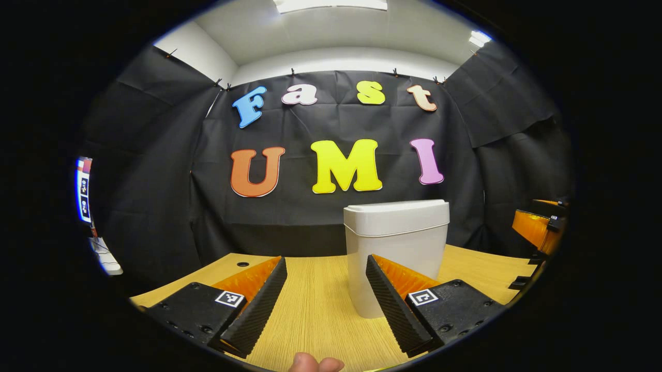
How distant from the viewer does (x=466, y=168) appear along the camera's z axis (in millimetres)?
692

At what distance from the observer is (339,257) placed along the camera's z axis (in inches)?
26.49

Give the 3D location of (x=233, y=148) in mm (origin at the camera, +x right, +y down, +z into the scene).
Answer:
(-525, -257, 778)

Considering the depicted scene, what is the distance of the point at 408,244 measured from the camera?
22.5 cm

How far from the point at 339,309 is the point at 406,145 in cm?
88.8

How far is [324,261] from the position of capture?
0.631 meters

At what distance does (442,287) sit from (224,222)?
0.874m

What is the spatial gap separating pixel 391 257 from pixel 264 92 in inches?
45.11

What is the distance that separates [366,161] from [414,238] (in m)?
0.627

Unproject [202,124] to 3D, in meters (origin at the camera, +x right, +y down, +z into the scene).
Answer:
(-0.760, -0.443, 0.702)

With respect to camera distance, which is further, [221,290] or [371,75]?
[371,75]

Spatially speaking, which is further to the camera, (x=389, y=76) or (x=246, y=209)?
(x=389, y=76)

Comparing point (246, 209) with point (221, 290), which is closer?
point (221, 290)

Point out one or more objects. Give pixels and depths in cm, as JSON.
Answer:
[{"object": "bin", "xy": [395, 248], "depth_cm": 22.4}, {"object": "pale wooden table", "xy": [316, 310], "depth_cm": 28.9}]

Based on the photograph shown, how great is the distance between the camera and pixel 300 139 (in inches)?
31.82

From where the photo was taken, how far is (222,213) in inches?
27.40

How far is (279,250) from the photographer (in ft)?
2.320

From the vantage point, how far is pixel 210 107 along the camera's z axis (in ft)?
2.398
